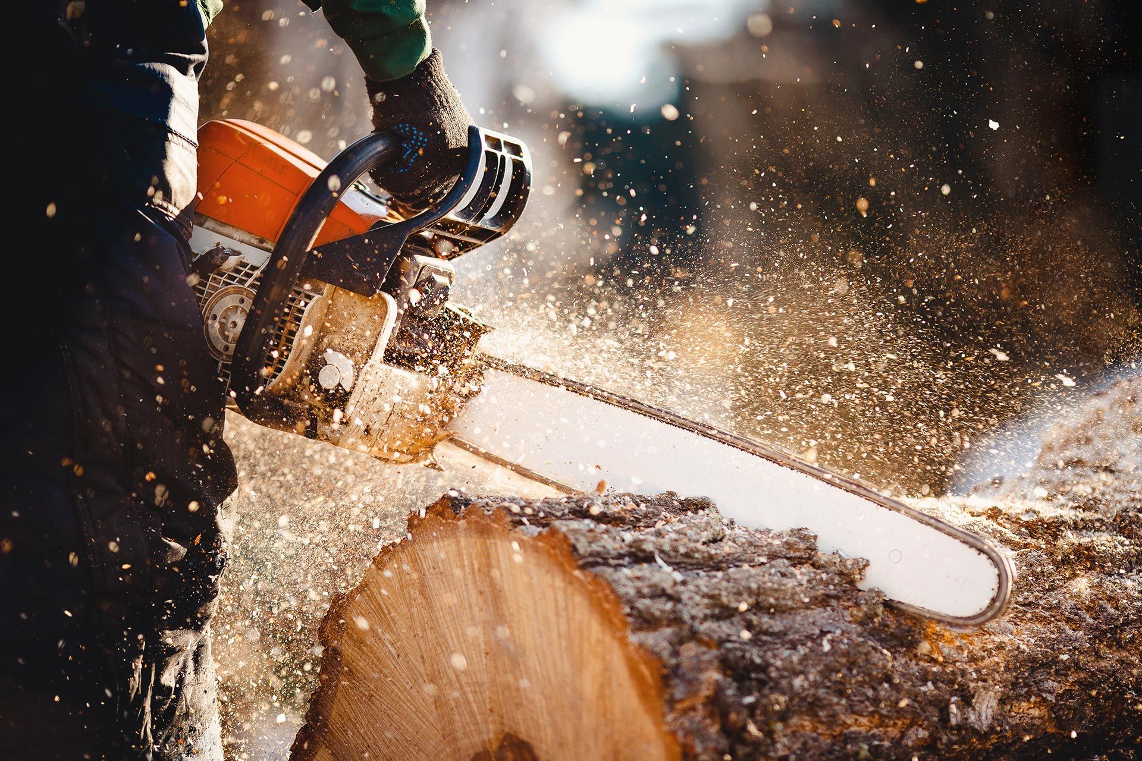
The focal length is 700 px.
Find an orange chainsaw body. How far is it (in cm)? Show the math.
Position in the image: (269, 183)
Edge pixels: (200, 155), (392, 219)
Apparent size = √((392 - 200)² + (219 - 155)²) = 202 px
Physical size ≈ 15.8 cm
Depth = focal length · physical size / apparent size = 700 · 15.8 / 202 = 54.8 cm
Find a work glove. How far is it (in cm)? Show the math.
Position in the image: (422, 132)
Edge pixels: (423, 208), (433, 49)
Apparent size = √((433 - 423)² + (208 - 49)²) = 159 px
Physical size ≈ 11.7 cm
Depth = focal length · physical size / apparent size = 700 · 11.7 / 159 = 51.5 cm
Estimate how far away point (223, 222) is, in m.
0.56
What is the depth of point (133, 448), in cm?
48.5
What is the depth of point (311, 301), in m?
0.52
